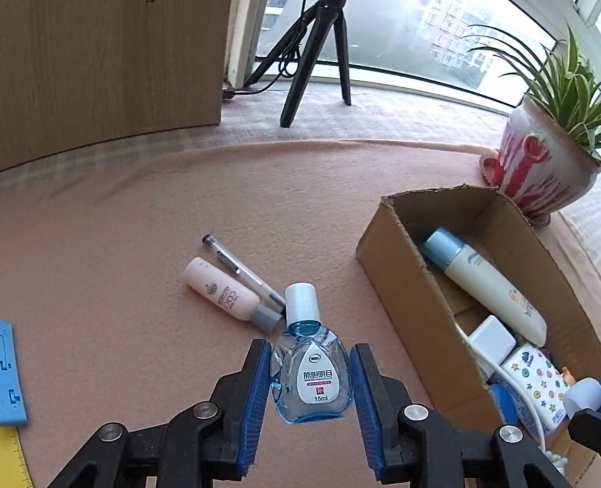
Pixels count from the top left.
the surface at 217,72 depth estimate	30.8 cm
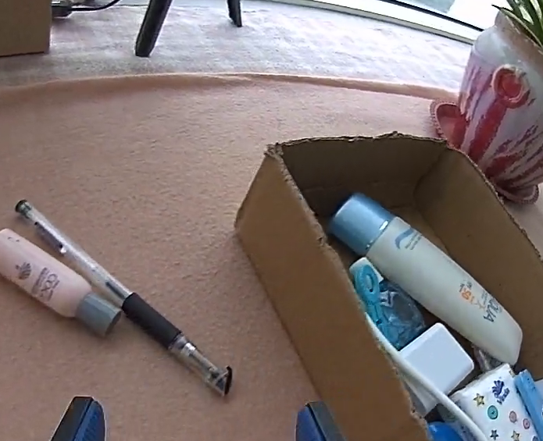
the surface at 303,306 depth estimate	23.2 cm
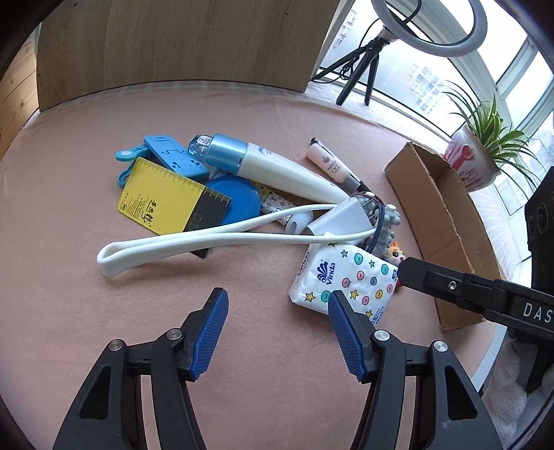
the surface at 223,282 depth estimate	14.8 cm
